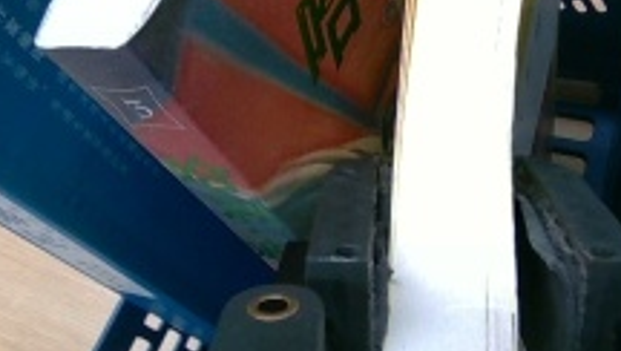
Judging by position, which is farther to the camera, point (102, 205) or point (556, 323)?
point (102, 205)

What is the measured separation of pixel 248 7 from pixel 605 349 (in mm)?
72

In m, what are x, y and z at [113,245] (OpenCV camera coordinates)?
(-0.051, 0.019, 0.173)

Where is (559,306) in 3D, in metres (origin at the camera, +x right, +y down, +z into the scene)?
(0.031, 0.016, 0.073)

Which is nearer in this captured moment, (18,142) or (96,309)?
(18,142)

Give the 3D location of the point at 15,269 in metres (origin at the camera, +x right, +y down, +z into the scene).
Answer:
(-0.170, 0.054, 0.387)

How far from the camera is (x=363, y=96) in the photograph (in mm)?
142

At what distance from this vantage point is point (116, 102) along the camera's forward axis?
0.313 ft

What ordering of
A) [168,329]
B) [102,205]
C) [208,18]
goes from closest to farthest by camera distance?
[208,18]
[102,205]
[168,329]

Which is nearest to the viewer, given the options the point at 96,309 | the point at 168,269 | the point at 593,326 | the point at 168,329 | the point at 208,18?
the point at 593,326

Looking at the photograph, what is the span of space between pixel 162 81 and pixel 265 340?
0.041 metres

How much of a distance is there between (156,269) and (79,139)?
1.98 inches

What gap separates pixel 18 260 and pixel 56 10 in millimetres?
337

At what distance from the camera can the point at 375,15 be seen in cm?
13.8

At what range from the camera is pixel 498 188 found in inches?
3.05

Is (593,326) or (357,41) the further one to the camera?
(357,41)

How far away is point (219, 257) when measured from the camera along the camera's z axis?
8.46 inches

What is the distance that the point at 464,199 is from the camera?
0.078m

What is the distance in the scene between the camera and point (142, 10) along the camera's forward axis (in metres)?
0.084

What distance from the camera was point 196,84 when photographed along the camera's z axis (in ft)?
0.310

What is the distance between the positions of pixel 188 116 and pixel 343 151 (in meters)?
0.051

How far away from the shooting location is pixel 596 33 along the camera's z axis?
302mm

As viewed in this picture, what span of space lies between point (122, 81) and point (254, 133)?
2.6 cm
